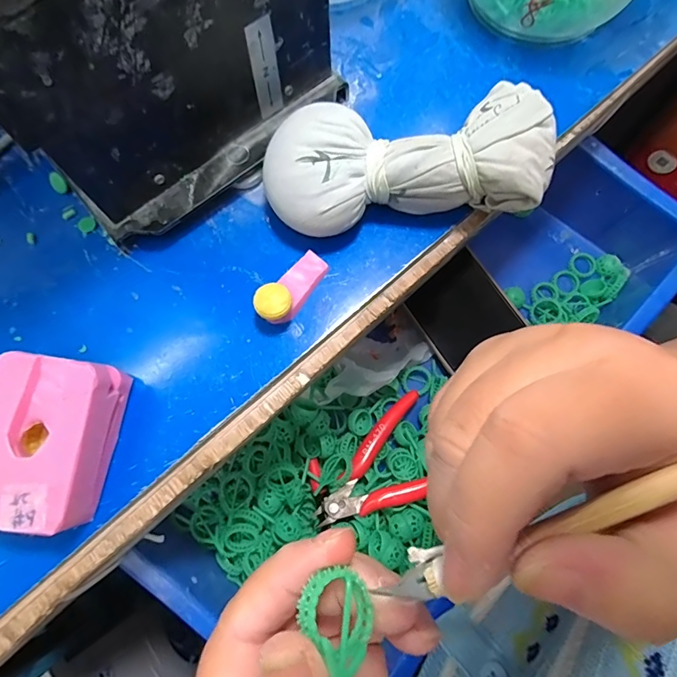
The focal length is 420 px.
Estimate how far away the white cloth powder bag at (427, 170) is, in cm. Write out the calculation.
Opposite edges: (263, 176), (557, 142)
Real size ≈ 15.2 cm
Apparent size = √((557 − 263)² + (176 − 142)²) = 296 px
Depth = focal length × real size / apparent size = 420 × 15.2 / 296 = 21.6 cm
